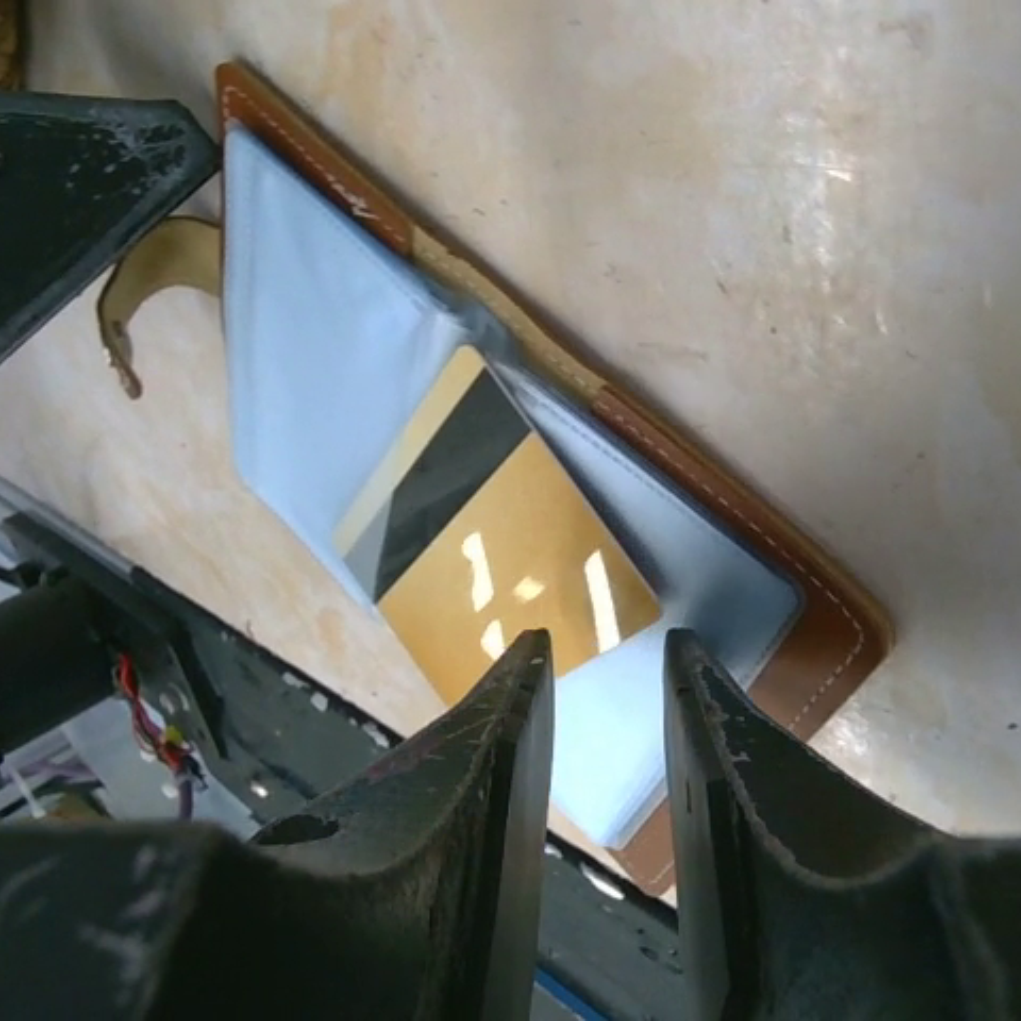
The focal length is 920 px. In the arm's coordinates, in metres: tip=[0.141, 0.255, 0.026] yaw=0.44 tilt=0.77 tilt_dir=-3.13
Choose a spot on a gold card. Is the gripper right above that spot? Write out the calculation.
Gold card: at (524, 571)
Going straight down, the gripper lands at: (632, 627)
Gap right in the picture ≈ -0.024 m
Gap up in the picture ≈ 0.000 m
Picture right, in the arm's axes = (cos(yaw), sin(yaw)) = (cos(0.44), sin(0.44)) = (0.905, 0.426)
Picture up, in the arm's axes = (-sin(yaw), cos(yaw)) = (-0.426, 0.905)
Move = gap right · picture right + gap up · picture up = -0.024 · (0.905, 0.426) + 0.000 · (-0.426, 0.905) = (-0.022, -0.010) m
New position = tip + move = (0.141, 0.255) + (-0.022, -0.010) = (0.119, 0.245) m
Distance to move = √((-0.022)² + (-0.010)²) = 0.024 m
Lined up (within 0.02 m)? 0.024 ≥ 0.02, so no
